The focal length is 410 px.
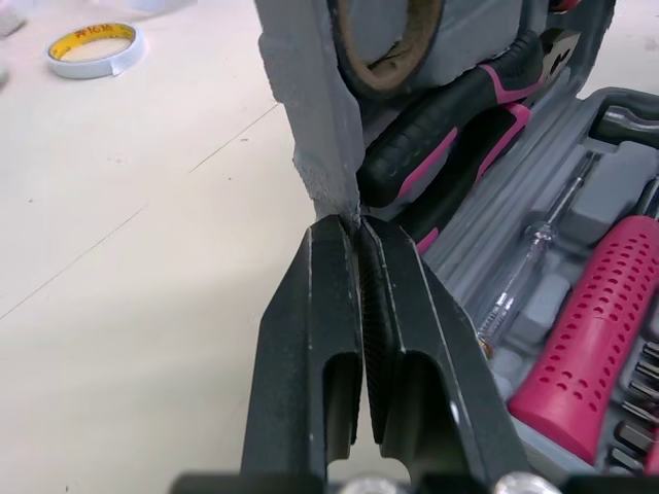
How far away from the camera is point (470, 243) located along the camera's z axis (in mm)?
168

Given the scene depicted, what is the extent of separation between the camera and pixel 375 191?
0.328ft

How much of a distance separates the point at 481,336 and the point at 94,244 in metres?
0.227

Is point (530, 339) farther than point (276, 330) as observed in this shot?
Yes

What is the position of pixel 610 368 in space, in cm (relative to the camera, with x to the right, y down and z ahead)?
(9.6, 4.2, 13.8)

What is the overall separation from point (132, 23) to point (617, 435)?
0.606m

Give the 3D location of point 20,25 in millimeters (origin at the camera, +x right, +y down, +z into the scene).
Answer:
(-338, -240, 433)

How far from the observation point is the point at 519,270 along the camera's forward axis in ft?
0.555

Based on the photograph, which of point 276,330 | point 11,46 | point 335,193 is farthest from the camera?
point 11,46

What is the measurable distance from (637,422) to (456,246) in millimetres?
88

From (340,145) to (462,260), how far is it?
3.84 inches

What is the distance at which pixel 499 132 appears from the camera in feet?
0.517

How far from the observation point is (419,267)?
0.071 meters

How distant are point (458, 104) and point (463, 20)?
24 millimetres

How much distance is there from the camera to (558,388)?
132 millimetres

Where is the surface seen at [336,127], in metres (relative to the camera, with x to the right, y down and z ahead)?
(0.001, -0.024, 0.082)

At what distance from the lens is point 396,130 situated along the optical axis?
11.0cm

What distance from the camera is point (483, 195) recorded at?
18.0 cm

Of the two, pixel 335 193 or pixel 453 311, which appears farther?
pixel 335 193

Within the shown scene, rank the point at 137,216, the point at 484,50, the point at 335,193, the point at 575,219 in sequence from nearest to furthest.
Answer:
the point at 335,193, the point at 484,50, the point at 575,219, the point at 137,216

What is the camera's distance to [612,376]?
137 mm

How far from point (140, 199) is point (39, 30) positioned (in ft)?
1.130

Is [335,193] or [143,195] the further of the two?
[143,195]
